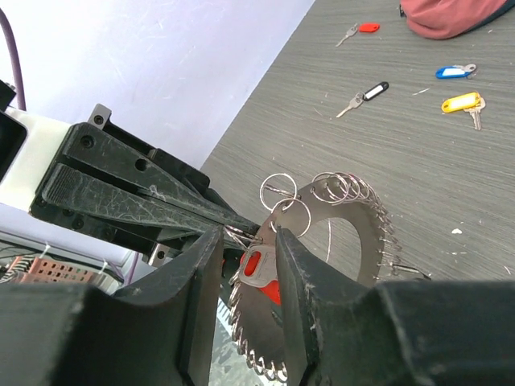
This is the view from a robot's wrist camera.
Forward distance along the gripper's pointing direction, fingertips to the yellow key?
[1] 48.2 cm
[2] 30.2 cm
[2]
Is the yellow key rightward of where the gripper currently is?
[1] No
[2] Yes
[2]
